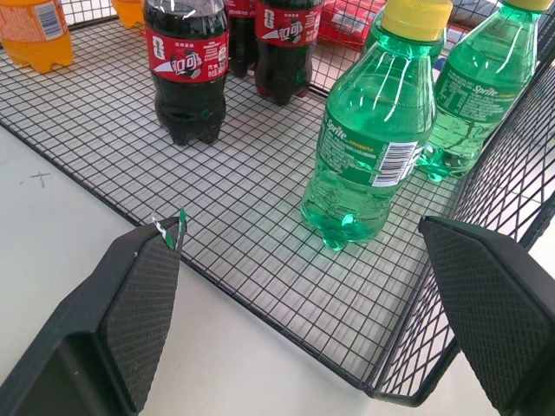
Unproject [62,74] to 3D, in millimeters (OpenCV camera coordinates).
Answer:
(-227, -143, 364)

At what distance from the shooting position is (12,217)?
237 mm

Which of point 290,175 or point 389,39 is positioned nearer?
point 389,39

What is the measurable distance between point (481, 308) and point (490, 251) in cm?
1.2

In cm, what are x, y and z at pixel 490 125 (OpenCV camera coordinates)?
(17.6, -6.7, 27.5)

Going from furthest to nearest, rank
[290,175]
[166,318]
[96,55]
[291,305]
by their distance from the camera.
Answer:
[96,55] → [290,175] → [291,305] → [166,318]

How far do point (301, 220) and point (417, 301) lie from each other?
0.334 feet

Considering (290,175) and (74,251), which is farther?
(290,175)

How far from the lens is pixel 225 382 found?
186mm

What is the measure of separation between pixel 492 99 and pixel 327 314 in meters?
0.20

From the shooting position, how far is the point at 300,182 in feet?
0.99

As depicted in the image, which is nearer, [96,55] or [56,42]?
[56,42]

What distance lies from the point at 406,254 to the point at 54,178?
0.918ft

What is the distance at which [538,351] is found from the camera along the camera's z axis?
6.1cm

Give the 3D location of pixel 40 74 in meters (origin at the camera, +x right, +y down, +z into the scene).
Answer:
(-0.248, -0.142, 0.360)

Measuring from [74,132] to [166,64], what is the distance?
12.0cm

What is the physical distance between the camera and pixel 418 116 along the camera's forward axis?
0.18 metres

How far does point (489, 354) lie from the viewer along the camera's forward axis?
0.07 metres

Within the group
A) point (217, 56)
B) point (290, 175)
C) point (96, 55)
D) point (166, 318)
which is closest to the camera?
point (166, 318)

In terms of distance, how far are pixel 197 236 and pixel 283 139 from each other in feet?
0.47

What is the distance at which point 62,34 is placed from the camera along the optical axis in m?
0.34

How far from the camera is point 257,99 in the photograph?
15.09 inches

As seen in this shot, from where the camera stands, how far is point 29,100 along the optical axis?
32.7 cm
